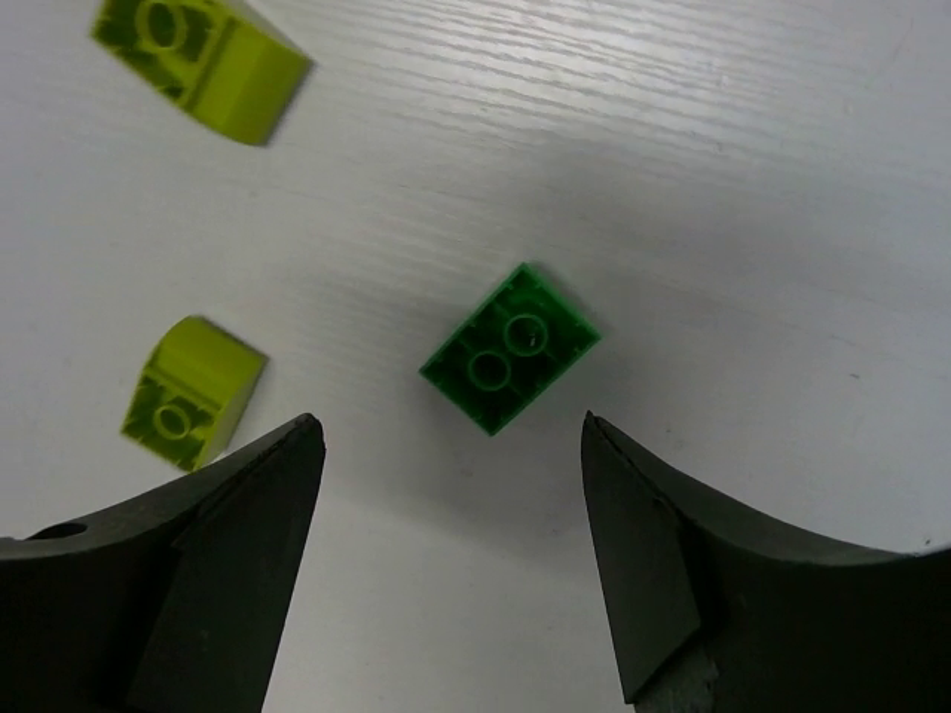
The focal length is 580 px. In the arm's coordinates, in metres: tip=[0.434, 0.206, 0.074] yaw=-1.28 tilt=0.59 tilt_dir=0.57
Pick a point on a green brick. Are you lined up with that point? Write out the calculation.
Green brick: pixel (526, 334)
Where the gripper would land: (475, 384)
Error right in the picture ≈ 0.014 m
Error up in the picture ≈ 0.017 m
Picture right, in the arm's axes = (cos(yaw), sin(yaw)) = (cos(-1.28), sin(-1.28)) = (0.287, -0.958)
Picture up, in the arm's axes = (-sin(yaw), cos(yaw)) = (0.958, 0.287)
Move = error right * picture right + error up * picture up = 0.014 * (0.287, -0.958) + 0.017 * (0.958, 0.287) = (0.020, -0.009) m
Goal = tip + move = (0.434, 0.206) + (0.020, -0.009) = (0.454, 0.197) m
Distance to move = sqrt(0.020^2 + (-0.009)^2) = 0.022 m
Lined up (within 0.02 m)? 0.022 >= 0.02, so no
